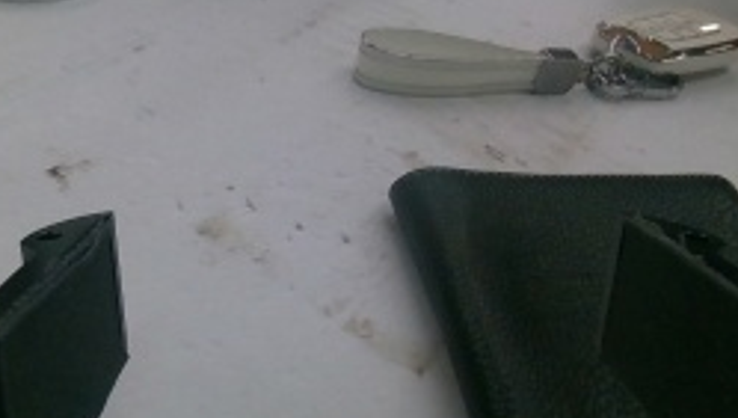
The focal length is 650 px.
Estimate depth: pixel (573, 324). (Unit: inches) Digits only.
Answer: 6
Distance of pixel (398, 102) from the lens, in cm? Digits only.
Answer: 25
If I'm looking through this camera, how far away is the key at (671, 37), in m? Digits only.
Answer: 0.29
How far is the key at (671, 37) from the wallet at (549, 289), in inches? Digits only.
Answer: 7
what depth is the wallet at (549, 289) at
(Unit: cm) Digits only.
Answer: 17
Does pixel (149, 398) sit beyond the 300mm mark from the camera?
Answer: No.
